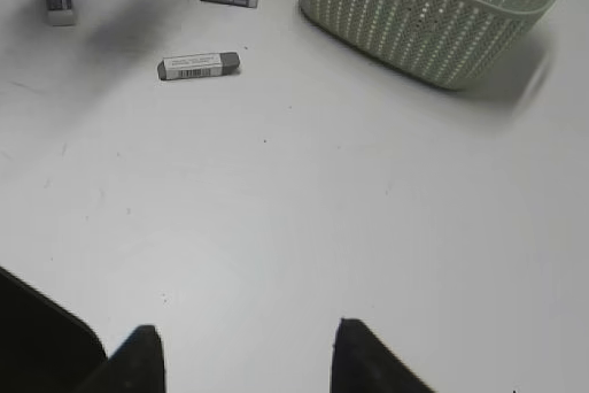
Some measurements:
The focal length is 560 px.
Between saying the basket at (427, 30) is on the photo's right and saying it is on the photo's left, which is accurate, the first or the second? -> The first.
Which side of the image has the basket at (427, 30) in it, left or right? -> Right.
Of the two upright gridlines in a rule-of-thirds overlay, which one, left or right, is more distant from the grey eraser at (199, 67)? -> Right.
